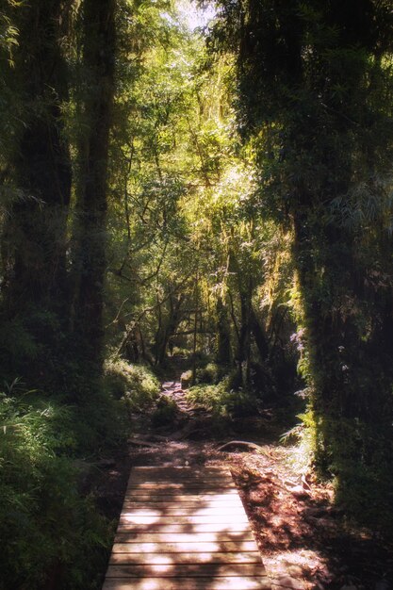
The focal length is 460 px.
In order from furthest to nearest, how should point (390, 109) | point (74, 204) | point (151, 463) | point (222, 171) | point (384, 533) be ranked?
point (222, 171), point (74, 204), point (151, 463), point (390, 109), point (384, 533)

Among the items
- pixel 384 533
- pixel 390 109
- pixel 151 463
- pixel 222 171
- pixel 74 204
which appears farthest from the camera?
pixel 222 171

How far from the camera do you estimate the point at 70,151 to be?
1024cm

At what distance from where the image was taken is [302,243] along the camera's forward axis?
810cm

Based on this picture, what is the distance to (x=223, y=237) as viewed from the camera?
13.6 m

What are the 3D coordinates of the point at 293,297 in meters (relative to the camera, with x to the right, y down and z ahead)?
(1.81, 0.04, 8.59)

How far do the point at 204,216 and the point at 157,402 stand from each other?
653cm

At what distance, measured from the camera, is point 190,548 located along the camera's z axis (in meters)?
4.56

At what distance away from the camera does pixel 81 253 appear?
9.88 meters

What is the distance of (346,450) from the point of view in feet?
24.6

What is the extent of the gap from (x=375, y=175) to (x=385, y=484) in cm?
461

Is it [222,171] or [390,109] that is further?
[222,171]

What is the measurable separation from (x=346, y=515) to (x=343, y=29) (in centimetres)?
765

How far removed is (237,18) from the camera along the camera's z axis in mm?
8805

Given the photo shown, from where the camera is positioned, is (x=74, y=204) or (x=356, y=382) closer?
(x=356, y=382)

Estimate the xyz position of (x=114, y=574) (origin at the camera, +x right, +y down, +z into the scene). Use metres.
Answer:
(-0.73, 2.47, 4.08)

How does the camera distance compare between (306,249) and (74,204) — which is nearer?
(306,249)

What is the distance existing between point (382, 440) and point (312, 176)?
14.6ft

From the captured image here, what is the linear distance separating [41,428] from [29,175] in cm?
581

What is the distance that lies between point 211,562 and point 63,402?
5.31m

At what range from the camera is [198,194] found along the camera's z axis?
13.4 meters

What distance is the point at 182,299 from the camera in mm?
24250

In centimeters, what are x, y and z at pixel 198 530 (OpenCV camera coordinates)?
(2, 251, 493)
